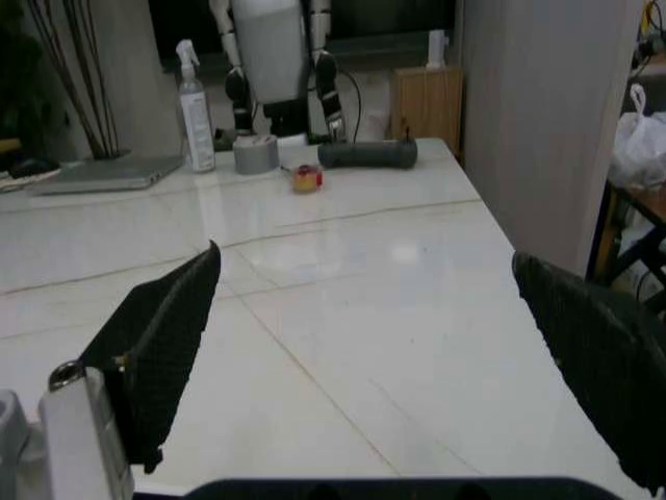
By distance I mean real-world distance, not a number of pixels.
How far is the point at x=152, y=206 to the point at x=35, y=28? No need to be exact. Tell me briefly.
~108 in
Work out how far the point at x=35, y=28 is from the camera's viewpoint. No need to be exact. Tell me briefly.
Looks like 95 in.
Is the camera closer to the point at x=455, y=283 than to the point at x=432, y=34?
Yes
